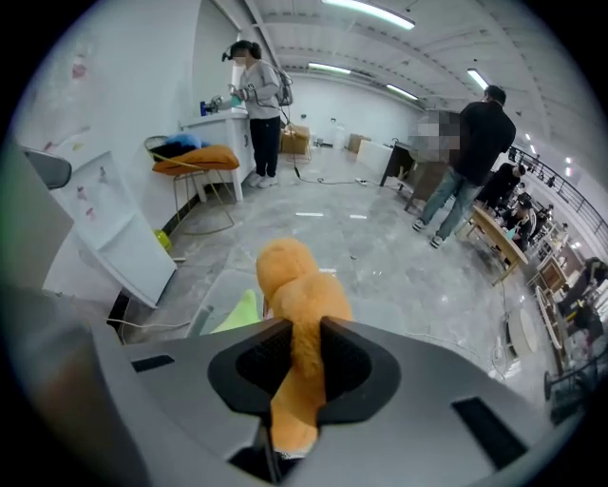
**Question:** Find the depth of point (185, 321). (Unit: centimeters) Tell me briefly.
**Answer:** Roughly 54.6 centimetres.

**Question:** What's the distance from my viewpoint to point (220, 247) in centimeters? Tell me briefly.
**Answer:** It's about 92.0 centimetres away.

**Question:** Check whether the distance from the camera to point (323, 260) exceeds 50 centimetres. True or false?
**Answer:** true

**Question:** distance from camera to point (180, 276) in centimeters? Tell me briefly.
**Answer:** That's 71.4 centimetres.

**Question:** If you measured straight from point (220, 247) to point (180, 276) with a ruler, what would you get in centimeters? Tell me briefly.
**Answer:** Straight line: 32.9 centimetres.

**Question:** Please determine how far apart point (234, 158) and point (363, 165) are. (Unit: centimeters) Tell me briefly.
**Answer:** Somewhere around 352.2 centimetres.

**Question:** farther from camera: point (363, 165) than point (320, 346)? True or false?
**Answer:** true

